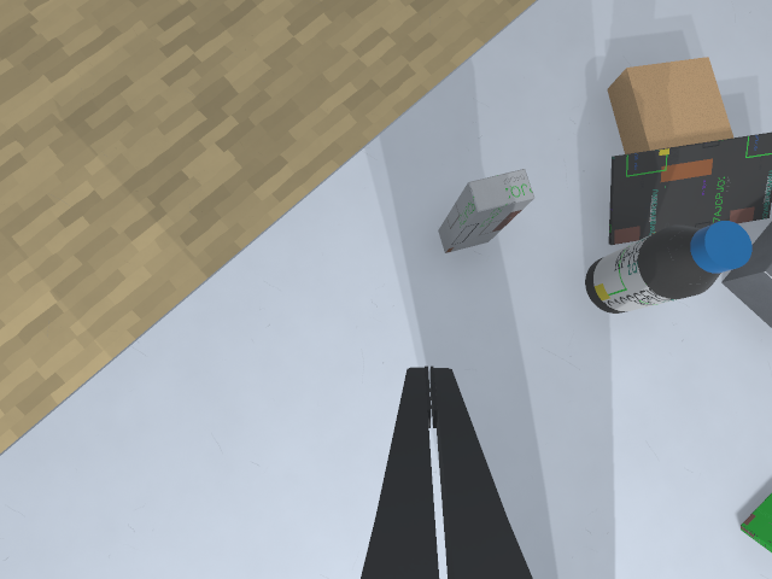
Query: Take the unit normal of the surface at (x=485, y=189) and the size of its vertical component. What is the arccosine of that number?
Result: approximately 0°
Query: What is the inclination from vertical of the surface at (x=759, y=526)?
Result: approximately 41°
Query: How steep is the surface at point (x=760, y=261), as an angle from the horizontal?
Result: approximately 90°
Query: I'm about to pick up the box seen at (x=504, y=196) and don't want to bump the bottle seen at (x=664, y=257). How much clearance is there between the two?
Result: approximately 4 inches
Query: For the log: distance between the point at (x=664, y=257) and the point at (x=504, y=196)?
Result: approximately 4 inches
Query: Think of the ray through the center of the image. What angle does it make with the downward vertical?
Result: approximately 11°
